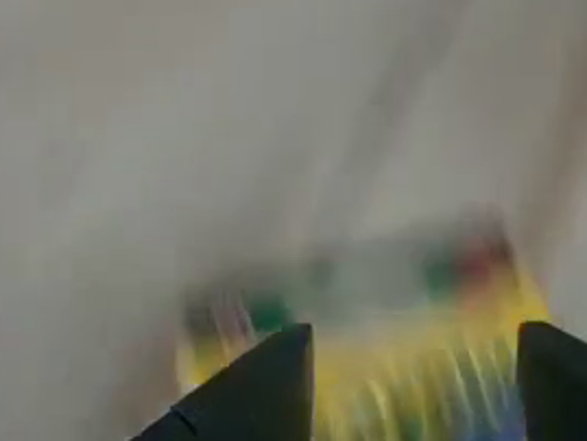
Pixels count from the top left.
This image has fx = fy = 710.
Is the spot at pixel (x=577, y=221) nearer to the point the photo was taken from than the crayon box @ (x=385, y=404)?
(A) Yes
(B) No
B
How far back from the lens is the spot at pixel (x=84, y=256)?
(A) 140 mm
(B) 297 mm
A
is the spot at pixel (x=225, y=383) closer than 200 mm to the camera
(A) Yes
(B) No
A
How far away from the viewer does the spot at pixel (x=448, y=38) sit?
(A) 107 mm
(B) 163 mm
B
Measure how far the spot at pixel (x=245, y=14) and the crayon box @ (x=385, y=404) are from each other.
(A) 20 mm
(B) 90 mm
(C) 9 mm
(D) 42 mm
B
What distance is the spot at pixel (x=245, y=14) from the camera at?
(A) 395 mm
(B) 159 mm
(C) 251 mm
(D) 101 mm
B
